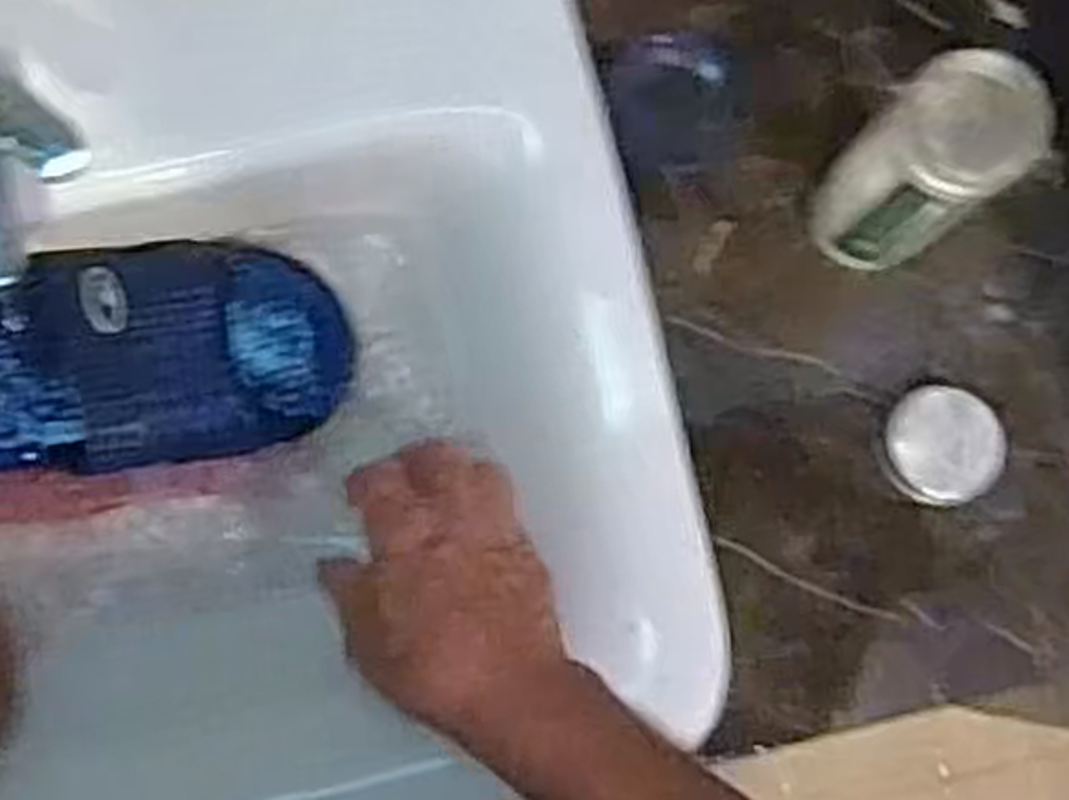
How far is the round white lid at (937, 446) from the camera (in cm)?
73.4
